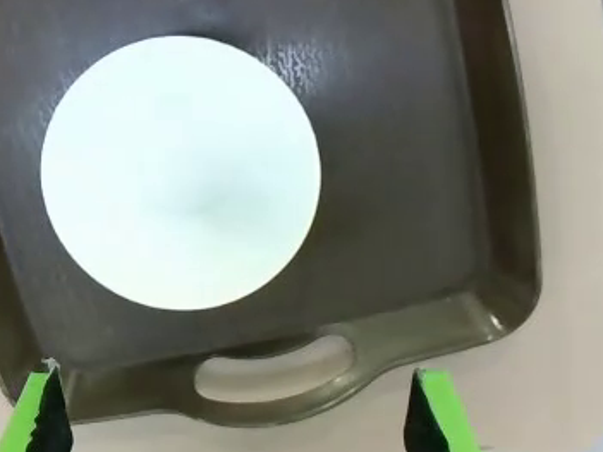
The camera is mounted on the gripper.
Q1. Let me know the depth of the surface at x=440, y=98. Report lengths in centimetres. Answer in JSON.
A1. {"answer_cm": 30.0}

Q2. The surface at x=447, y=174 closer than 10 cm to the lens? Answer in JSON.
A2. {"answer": false}

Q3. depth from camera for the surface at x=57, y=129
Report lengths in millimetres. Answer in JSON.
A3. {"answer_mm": 232}

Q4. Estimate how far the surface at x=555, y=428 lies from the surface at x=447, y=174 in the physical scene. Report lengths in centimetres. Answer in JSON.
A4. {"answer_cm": 18.8}

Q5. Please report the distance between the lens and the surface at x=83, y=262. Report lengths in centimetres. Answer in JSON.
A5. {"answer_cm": 24.8}

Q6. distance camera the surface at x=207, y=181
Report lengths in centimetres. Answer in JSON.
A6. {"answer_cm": 24.4}

